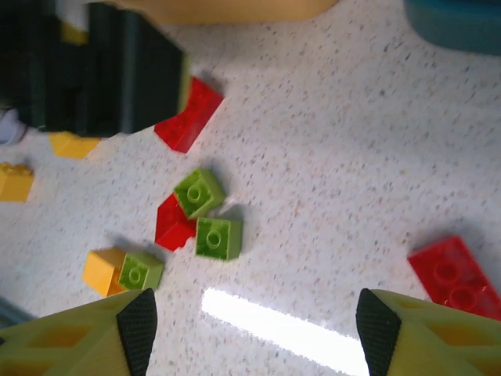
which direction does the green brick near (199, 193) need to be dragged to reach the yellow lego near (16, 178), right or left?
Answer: left
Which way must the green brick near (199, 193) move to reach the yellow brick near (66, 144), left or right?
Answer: left
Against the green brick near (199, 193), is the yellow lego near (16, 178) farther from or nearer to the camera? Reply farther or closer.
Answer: farther
